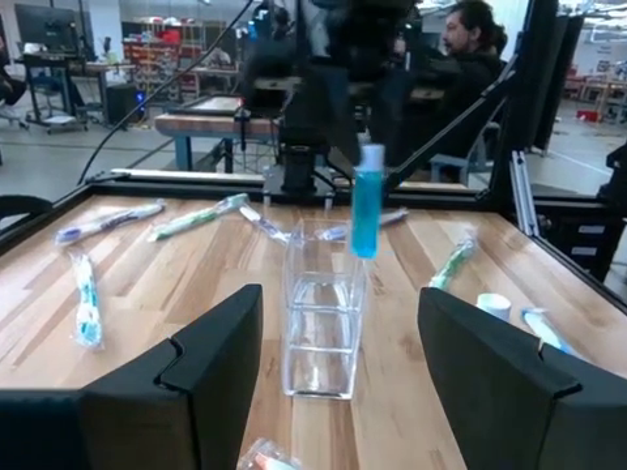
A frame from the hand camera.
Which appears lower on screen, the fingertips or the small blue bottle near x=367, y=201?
The fingertips are lower in the frame.
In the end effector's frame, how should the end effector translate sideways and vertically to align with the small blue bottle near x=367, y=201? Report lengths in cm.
The in-plane displacement from the gripper axis to the small blue bottle near x=367, y=201 amounts to 3.8 cm to the right and 3.1 cm down.
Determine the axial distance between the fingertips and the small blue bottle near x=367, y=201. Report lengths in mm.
The fingertips would draw level with the small blue bottle near x=367, y=201 after a forward move of 229 mm.
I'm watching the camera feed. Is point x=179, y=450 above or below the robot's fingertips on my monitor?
Point x=179, y=450 appears below the robot's fingertips in the picture.
